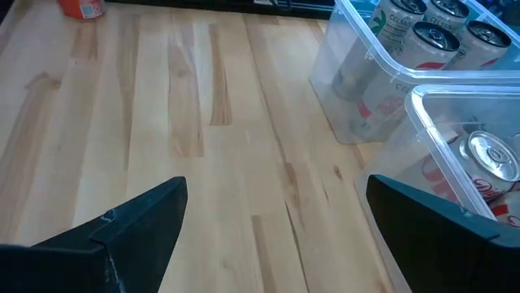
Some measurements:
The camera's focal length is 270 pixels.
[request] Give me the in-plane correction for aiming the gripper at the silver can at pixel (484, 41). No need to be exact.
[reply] Right: 0.26 m / up: 0.06 m
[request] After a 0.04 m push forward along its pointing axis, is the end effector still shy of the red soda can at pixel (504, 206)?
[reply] Yes
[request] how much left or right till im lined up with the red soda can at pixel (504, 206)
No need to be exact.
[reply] Right: 0.21 m
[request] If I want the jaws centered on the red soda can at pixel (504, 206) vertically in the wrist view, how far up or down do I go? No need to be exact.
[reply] Down: 0.08 m
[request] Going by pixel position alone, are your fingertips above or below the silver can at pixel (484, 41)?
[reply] Below
